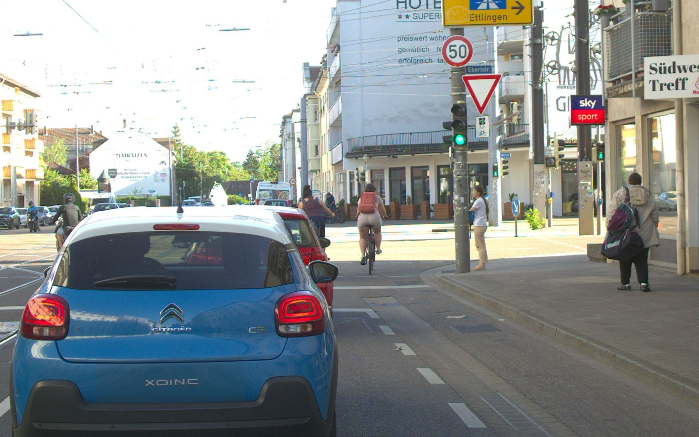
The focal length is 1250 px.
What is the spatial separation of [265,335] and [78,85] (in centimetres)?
3648

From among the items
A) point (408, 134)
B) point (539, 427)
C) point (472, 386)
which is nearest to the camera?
point (539, 427)

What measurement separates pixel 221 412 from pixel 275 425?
27 centimetres

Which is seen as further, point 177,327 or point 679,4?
point 679,4

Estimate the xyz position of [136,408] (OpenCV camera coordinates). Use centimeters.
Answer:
(-102, 93, 604)

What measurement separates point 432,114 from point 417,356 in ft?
205

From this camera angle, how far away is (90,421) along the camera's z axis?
6.01 metres

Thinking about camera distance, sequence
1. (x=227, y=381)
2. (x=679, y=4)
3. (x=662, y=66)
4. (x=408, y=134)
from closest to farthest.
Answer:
(x=227, y=381) → (x=662, y=66) → (x=679, y=4) → (x=408, y=134)

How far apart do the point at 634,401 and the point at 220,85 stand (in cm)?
3760

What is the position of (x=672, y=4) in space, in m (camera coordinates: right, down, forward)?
(4.94, -3.16, 18.95)

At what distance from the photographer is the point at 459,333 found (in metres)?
14.4

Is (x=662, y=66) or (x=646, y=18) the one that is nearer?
(x=662, y=66)

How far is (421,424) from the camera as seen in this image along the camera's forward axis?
28.1 ft

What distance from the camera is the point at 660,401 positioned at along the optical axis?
9201mm

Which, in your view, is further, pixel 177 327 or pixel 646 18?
pixel 646 18

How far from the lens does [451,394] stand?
9944 mm

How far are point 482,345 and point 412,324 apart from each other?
288 cm

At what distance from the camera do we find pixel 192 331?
20.0ft

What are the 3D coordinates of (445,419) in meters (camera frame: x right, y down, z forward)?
(0.69, 1.43, 8.78)

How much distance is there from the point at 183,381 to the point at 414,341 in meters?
7.88

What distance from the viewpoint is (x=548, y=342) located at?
1318 centimetres

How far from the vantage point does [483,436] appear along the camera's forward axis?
26.8 feet

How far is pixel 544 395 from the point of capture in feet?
31.9
